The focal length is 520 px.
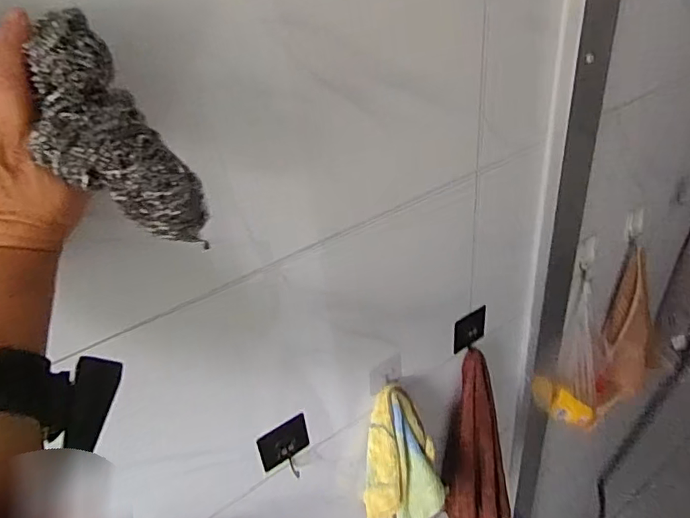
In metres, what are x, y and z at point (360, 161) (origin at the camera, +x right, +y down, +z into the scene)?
(0.016, -0.100, 0.534)

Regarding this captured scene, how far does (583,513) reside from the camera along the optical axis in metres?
1.29

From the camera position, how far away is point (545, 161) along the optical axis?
0.72 meters

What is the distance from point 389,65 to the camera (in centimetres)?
50.7

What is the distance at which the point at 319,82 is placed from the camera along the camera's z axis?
47.7 cm

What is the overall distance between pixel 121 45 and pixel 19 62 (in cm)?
9.6

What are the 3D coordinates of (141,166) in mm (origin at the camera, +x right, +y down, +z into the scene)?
(-121, -55, 308)

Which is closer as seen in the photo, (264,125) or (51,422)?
(51,422)

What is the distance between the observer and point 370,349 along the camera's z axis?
675 mm

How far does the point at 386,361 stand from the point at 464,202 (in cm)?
23.8

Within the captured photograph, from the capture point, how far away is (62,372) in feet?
1.13

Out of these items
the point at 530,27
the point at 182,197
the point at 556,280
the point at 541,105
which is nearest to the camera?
the point at 182,197

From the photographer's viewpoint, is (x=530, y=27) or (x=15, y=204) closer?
(x=15, y=204)

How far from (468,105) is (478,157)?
0.07 metres

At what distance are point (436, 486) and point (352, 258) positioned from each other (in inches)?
16.25

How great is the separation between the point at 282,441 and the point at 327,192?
325 millimetres

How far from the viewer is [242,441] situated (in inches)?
25.32

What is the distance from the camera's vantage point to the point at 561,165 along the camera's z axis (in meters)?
0.72

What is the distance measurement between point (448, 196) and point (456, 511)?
1.999ft

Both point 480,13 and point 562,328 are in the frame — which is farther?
point 562,328

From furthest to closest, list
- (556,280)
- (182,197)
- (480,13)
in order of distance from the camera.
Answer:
(556,280) > (480,13) > (182,197)

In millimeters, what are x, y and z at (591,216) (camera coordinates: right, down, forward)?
(426, -74, 901)

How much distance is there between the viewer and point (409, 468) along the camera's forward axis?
0.78 meters
